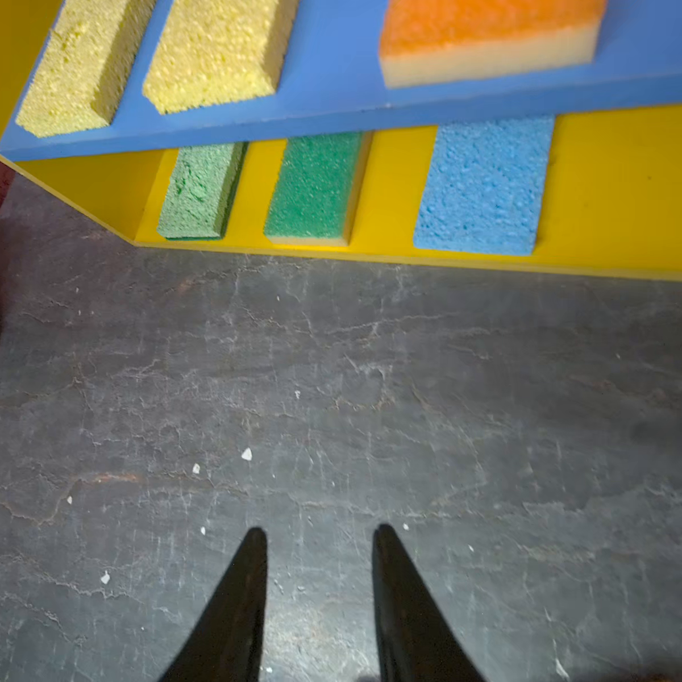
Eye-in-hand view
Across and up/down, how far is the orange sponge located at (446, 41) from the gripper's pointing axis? 49 millimetres to the right / 112 millimetres up
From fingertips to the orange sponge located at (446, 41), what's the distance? roughly 158 millimetres
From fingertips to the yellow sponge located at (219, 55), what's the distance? roughly 202 millimetres
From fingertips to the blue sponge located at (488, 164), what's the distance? roughly 256 millimetres
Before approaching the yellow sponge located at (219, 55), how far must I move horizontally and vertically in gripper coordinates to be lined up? 42 millimetres to the left / 116 millimetres up
